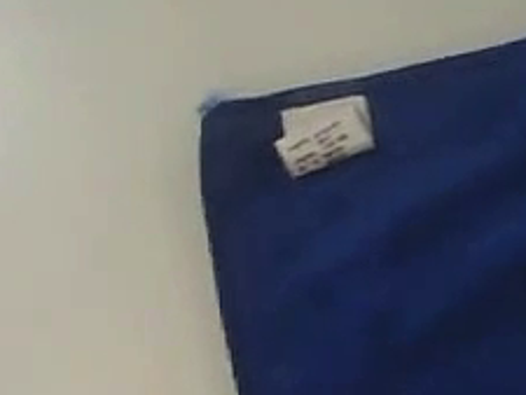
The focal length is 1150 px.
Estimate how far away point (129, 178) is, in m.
0.35
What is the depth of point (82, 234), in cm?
35.0
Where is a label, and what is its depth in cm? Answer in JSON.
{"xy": [323, 139], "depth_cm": 33.5}
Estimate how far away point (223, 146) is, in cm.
34.4
